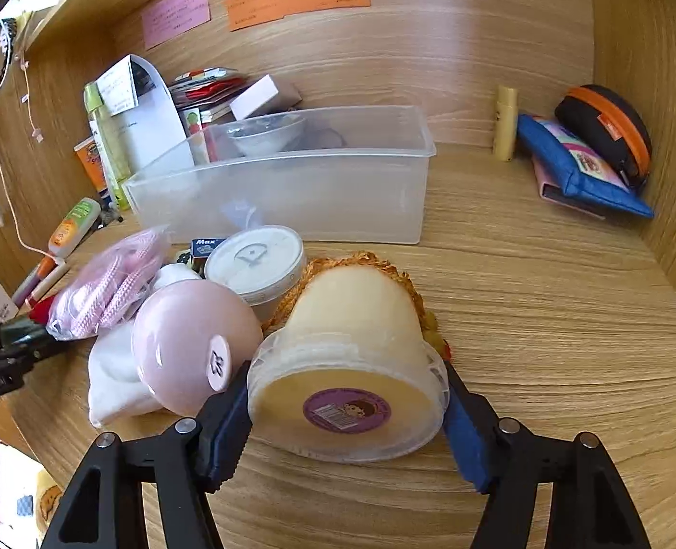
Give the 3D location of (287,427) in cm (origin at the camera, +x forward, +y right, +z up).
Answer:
(8.8, -1.7, -5.0)

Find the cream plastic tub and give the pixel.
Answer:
(350, 372)

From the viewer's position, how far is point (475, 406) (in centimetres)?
7.7

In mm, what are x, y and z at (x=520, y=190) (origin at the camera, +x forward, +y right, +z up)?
(266, 194, 93)

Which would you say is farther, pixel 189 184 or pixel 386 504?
pixel 189 184

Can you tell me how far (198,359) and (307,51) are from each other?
413 mm

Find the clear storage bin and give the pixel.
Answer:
[302, 189]

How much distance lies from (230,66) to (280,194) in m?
0.334

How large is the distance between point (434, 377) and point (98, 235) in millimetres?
461

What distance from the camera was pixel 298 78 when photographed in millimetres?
358

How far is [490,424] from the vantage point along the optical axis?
6.9 centimetres

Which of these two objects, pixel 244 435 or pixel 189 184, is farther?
pixel 189 184

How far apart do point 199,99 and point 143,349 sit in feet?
1.107

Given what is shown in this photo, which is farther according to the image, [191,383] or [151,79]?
[151,79]

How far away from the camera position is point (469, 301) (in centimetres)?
16.6

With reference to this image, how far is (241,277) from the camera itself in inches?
6.40

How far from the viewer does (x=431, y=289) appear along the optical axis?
0.178m

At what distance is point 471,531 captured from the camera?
0.245 feet

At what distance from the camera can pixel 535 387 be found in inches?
4.65
